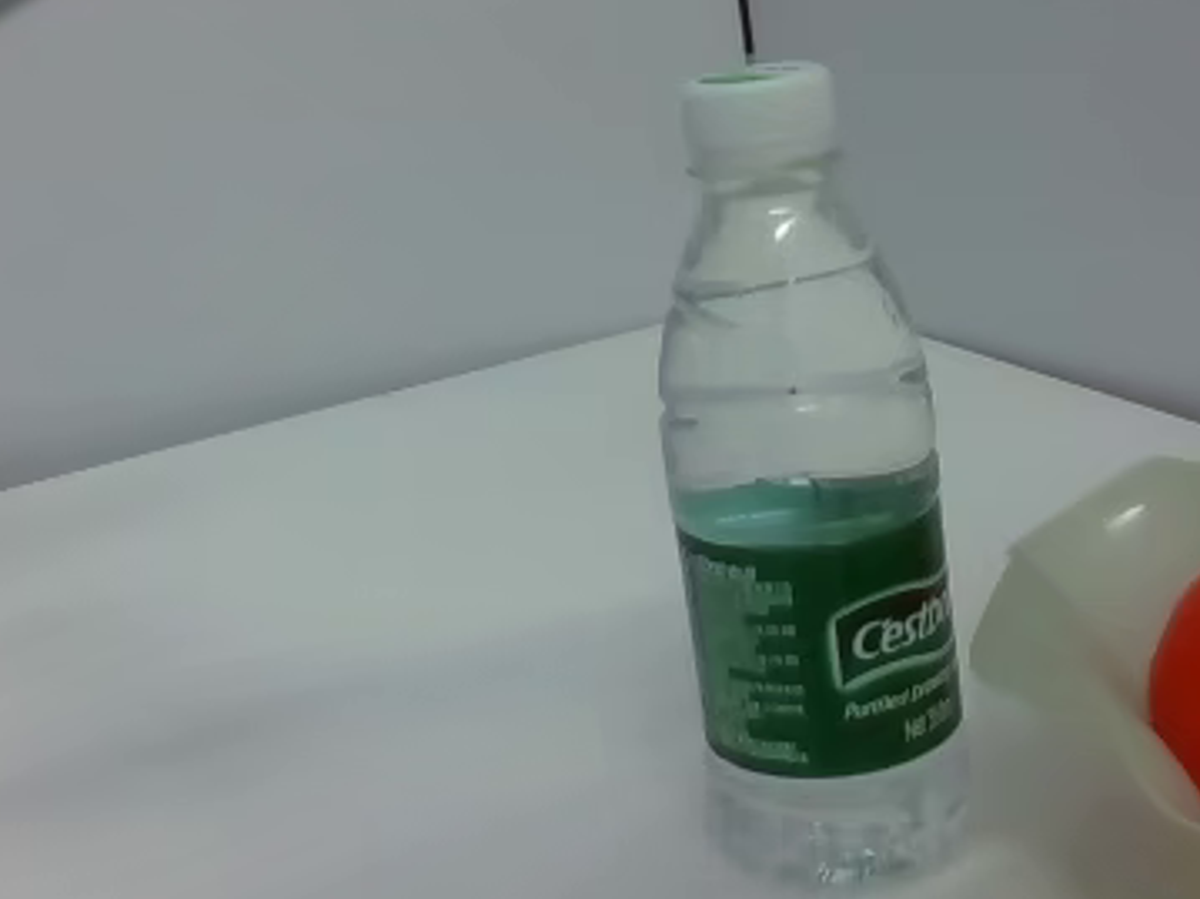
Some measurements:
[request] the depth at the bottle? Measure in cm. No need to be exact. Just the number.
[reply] 42
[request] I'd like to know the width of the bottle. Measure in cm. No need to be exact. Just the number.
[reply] 6
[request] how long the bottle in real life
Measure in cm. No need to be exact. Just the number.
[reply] 18
